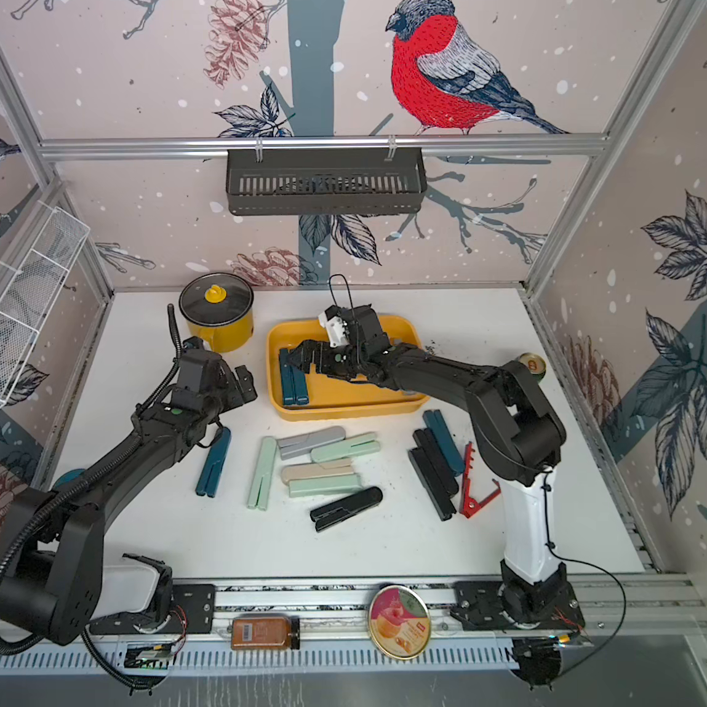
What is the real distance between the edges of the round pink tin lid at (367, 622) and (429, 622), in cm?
9.8
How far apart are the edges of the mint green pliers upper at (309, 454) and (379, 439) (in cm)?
14.8
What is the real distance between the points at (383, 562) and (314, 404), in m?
0.343
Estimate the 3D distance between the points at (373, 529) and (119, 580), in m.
0.466
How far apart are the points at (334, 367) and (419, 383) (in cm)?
21.8
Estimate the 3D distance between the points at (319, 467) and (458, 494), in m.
0.274
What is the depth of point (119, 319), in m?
1.185
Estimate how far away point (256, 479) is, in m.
0.872
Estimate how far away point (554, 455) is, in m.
0.567
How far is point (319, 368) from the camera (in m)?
0.872
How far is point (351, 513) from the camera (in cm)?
83.0
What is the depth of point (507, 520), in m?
0.628
